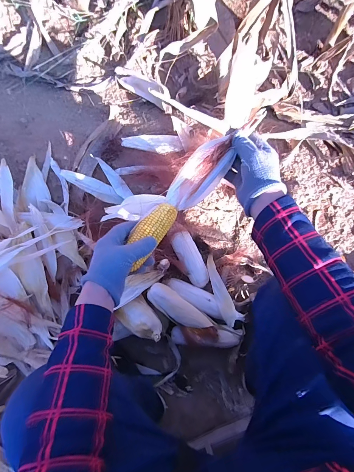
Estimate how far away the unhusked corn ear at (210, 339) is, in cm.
66.6
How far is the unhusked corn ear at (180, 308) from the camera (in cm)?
65.0
